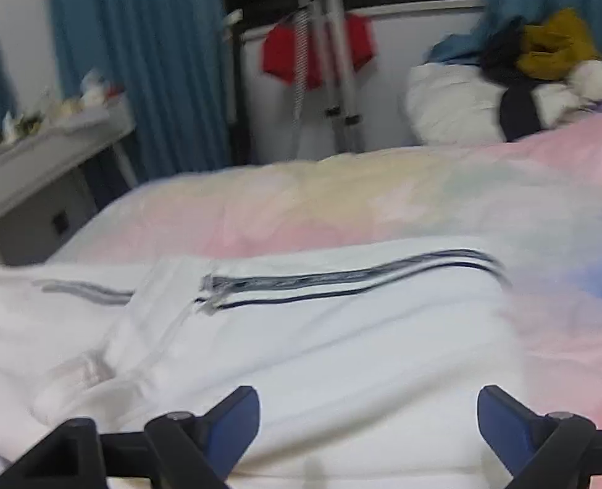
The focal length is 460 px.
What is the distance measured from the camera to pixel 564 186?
48.2 cm

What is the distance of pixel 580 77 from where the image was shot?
3.222ft

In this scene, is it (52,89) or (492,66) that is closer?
(492,66)

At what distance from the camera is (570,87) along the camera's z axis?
1.023 metres

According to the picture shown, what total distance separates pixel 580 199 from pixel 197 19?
162.7cm

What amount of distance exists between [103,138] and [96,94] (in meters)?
0.256

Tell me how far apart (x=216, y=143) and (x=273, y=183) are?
130.8 cm

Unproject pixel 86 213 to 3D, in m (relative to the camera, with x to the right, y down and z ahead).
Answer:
(-1.072, -0.169, 2.116)

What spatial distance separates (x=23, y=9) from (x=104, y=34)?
0.433m

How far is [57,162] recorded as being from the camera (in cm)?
146.8

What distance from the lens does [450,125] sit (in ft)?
3.566

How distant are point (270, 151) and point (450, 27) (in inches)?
33.52

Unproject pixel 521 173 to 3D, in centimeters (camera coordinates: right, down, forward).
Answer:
(27.4, -9.5, 52.8)

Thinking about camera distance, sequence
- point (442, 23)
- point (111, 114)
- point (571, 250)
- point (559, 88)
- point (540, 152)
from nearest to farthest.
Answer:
point (571, 250)
point (540, 152)
point (559, 88)
point (442, 23)
point (111, 114)

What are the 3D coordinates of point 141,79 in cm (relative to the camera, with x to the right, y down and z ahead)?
(-70.6, -71.6, 182.9)

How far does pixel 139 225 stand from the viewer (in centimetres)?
63.8

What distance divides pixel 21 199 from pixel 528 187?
145.6 centimetres

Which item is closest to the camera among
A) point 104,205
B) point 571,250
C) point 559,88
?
point 571,250

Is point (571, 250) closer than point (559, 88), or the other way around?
point (571, 250)

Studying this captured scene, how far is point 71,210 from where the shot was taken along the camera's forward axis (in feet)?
6.626

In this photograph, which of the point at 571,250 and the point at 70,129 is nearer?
the point at 571,250

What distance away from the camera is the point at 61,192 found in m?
1.960

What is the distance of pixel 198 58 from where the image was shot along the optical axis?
5.673 feet
